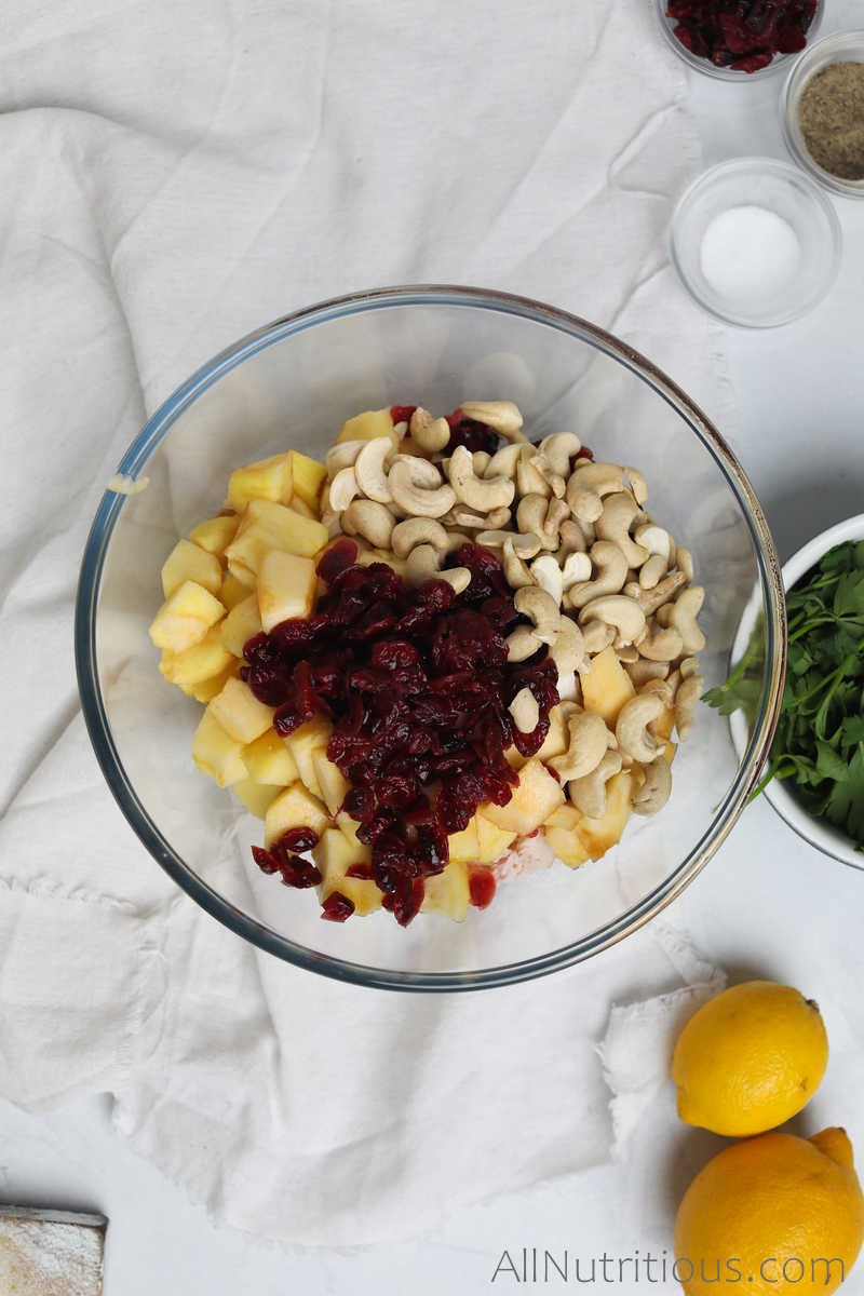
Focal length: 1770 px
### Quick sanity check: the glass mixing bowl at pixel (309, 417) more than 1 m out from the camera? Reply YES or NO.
NO

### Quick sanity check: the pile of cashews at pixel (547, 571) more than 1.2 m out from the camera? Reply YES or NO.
NO

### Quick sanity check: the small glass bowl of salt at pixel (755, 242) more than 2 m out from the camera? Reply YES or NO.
NO

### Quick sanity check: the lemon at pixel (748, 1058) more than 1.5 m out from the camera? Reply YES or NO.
NO

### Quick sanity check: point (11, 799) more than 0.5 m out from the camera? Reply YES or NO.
YES

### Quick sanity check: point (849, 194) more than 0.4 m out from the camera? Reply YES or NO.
YES

